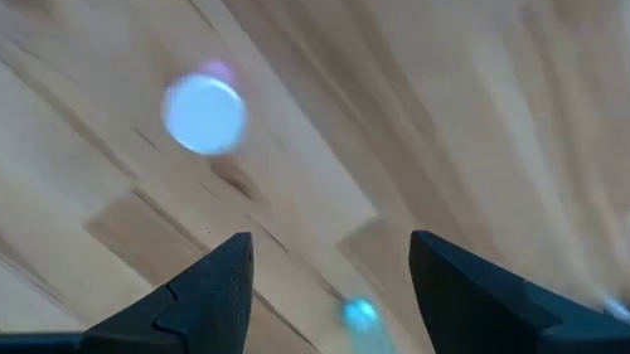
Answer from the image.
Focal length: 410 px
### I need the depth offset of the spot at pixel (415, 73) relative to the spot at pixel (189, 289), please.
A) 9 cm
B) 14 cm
B

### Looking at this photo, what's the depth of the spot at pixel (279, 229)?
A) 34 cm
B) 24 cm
B

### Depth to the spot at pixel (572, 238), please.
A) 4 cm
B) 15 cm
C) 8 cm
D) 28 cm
D

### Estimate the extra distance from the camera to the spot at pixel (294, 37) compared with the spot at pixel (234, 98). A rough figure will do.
5 cm

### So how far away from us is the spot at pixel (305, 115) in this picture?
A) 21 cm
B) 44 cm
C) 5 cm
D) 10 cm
A

